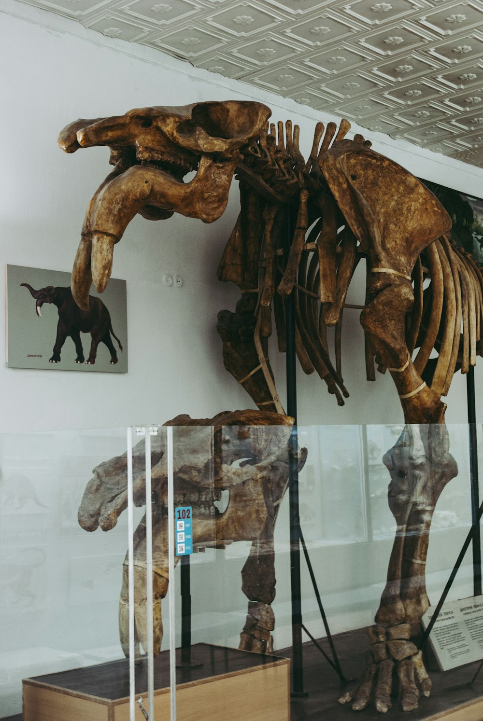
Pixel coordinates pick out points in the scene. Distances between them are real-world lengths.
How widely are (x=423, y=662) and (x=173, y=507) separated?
1.71 m

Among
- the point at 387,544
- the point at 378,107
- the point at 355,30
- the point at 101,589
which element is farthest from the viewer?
the point at 378,107

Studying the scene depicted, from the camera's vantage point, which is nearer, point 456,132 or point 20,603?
point 20,603

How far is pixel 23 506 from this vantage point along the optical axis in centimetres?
285

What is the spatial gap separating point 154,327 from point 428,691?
2.28 metres

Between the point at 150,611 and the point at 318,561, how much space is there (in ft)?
2.61

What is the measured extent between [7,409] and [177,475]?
1659 mm

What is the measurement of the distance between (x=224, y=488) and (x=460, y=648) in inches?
69.5

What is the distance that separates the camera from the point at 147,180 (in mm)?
2910

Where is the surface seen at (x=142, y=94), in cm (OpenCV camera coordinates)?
(-55, -149, 455)

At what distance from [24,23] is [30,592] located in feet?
9.13

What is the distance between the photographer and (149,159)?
118 inches

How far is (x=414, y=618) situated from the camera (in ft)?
11.5

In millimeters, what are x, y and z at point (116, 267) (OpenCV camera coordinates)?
(-666, -494, 4328)

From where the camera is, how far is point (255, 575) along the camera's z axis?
8.88 ft

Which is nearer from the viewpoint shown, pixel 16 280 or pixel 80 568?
pixel 80 568

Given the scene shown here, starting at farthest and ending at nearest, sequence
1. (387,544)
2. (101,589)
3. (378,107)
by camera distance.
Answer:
(378,107) → (387,544) → (101,589)

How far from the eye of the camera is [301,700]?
2.89 m

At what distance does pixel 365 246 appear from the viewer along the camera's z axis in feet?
12.4

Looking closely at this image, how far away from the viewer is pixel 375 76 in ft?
17.0

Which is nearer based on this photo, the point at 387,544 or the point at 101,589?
the point at 101,589

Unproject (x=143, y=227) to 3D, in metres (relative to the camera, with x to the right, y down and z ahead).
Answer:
(-0.54, -0.74, 4.49)

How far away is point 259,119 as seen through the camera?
3367 millimetres
